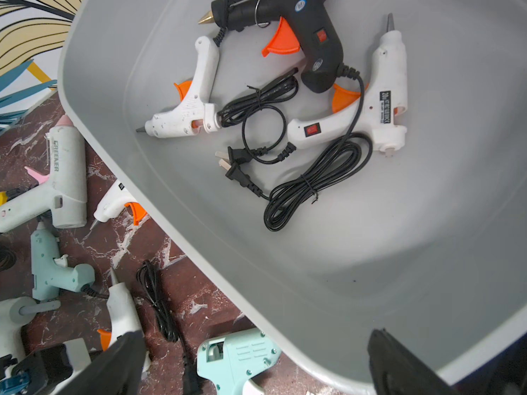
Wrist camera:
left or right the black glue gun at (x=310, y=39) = Right.
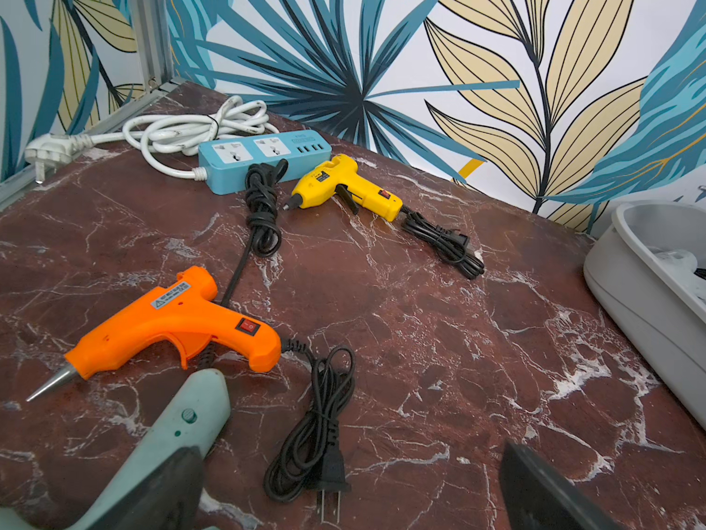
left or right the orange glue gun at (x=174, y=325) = Left.
